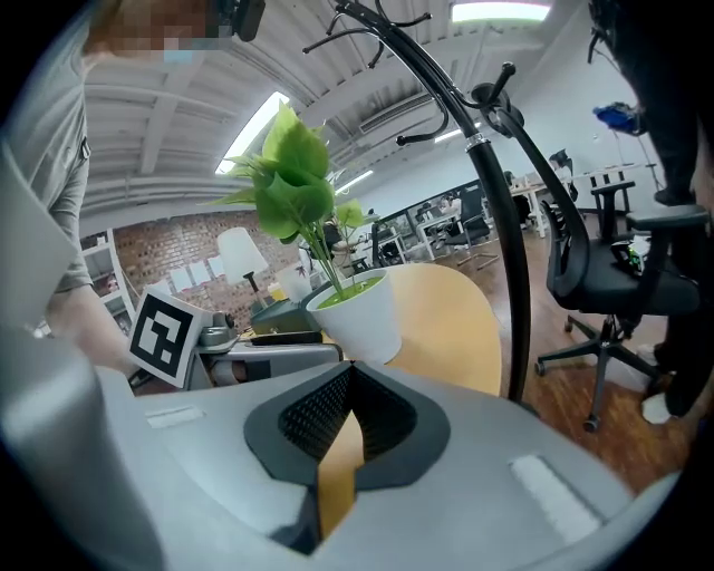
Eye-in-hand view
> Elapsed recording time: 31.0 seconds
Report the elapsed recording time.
The elapsed recording time is 31.0 seconds.
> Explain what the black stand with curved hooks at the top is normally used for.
It is normally used for hanging coats, hats and similar items.
> Which one is more distant from the lens: the point at (488, 330) or the point at (360, 155)? Reply in plain English.
The point at (360, 155) lies farther out.
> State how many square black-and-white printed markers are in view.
There is one square black-and-white marker.
> State how much farther from the camera the point at (225, 228) is than the pot at (359, 318). Measure in cm. Reply in plain English.
212 centimeters farther.
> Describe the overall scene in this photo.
A wide-angle view from a gripper shows an indoor workspace with a leafy green plant in a white pot near a wooden-topped surface. A black coat stand and a black office chair are on the right, while a lamp and a brick wall are on the left. Desks and more chairs can be seen in the background under bright ceiling lights.
> What is the Euclidean distance between the pot at (359, 318) and the point at (360, 155)? Measure in cm. Reply in plain English.
roughly 396 centimeters
